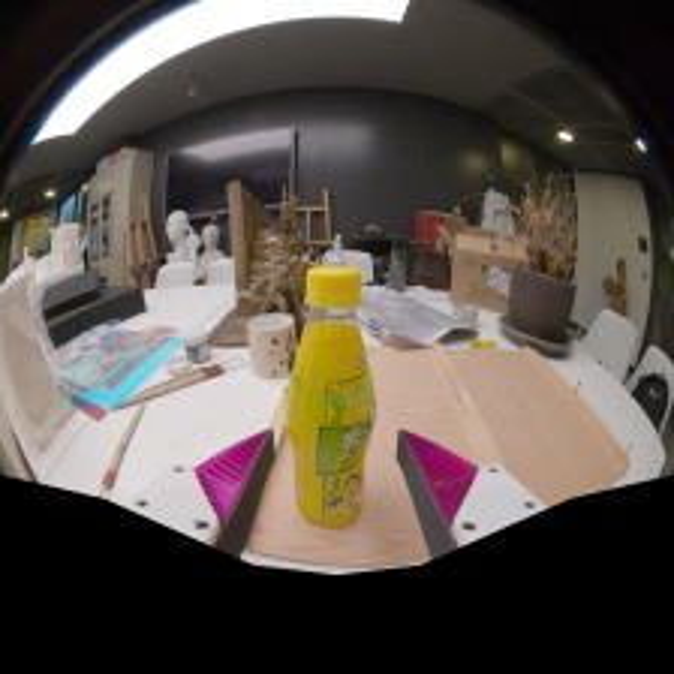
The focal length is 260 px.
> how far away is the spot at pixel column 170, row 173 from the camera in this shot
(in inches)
80.6 inches
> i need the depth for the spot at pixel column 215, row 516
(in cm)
6.9 centimetres
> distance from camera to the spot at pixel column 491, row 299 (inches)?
34.3 inches
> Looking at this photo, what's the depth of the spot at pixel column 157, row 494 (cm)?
6.9 centimetres
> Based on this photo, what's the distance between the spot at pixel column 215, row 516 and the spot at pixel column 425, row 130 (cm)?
312.2 centimetres
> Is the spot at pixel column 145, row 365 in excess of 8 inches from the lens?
Yes
